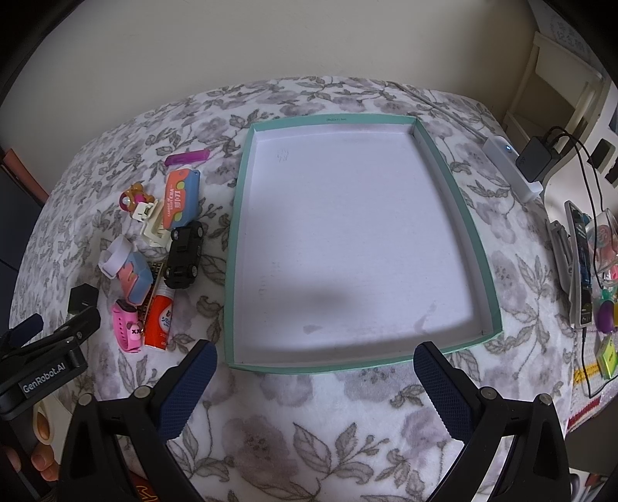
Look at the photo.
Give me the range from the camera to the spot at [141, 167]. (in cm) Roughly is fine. About 31 cm
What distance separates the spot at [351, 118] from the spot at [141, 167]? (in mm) About 356 mm
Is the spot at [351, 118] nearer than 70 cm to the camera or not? Yes
